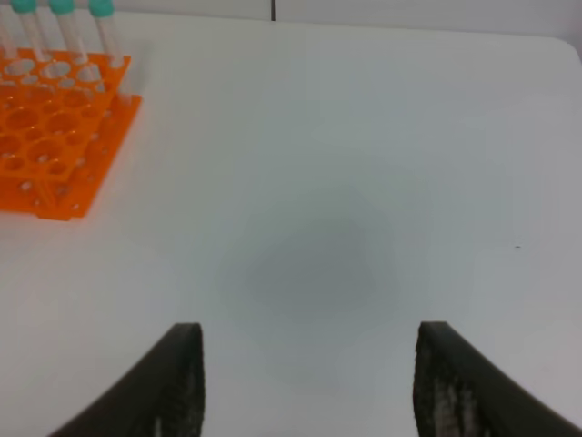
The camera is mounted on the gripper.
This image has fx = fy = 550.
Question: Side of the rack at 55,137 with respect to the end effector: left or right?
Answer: left

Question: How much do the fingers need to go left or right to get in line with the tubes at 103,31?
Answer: 15.3 cm left

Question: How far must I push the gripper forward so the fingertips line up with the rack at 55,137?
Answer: 34.3 cm

